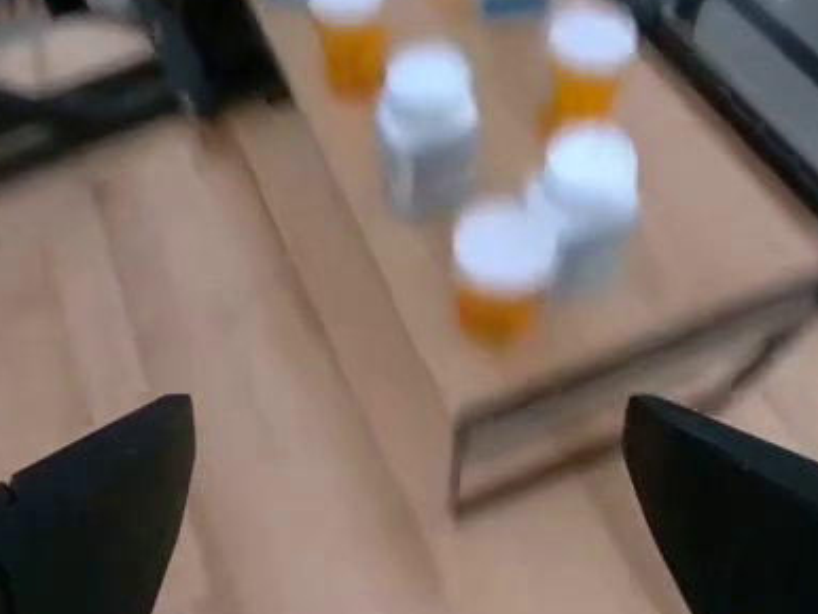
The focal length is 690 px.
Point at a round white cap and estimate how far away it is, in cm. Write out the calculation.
Pixel: (592, 37)
Edge pixels: (549, 39), (636, 39)
Apparent size = 636 − 549 = 87 px
Physical size ≈ 4.4 cm
Distance from the camera = focal length × physical size / apparent size = 690 × 4.4 / 87 = 34.9 cm
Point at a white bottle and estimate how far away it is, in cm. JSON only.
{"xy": [427, 109], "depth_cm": 32.4}
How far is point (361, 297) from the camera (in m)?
0.539
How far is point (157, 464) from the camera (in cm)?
9.0
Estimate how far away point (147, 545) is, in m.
0.087
